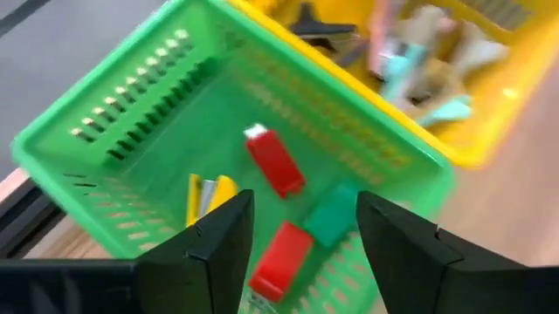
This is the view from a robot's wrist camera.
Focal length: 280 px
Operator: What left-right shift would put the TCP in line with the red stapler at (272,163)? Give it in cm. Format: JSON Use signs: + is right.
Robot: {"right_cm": -1.5}
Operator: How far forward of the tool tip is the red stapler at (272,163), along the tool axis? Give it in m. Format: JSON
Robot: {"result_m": 0.050}
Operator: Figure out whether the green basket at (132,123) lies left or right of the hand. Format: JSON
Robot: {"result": "left"}
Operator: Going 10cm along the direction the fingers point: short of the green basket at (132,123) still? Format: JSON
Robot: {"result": false}
